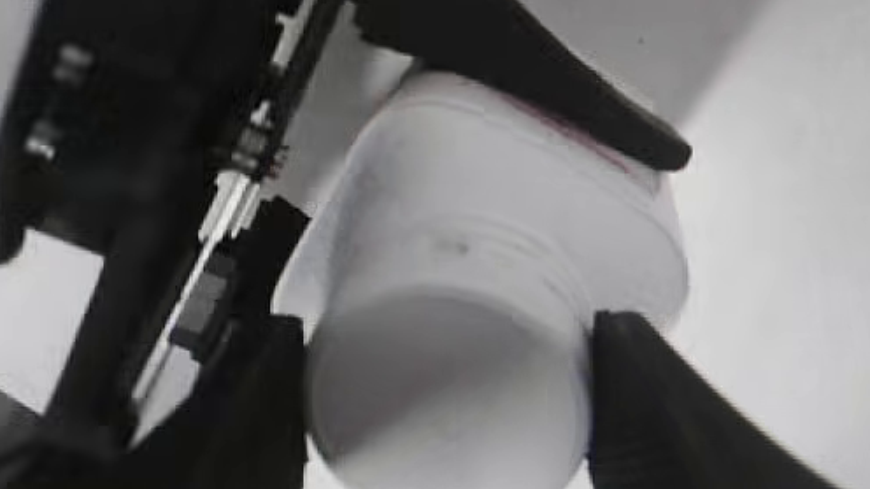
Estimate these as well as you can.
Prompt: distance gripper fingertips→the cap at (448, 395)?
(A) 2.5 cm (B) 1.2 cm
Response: (B)

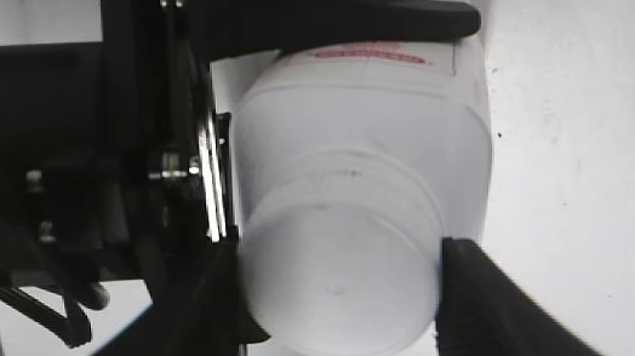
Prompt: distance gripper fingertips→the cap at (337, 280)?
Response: 1.7 cm

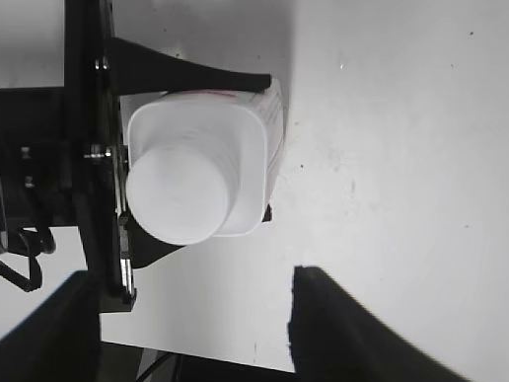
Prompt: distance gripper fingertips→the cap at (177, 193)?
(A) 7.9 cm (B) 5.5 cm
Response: (B)

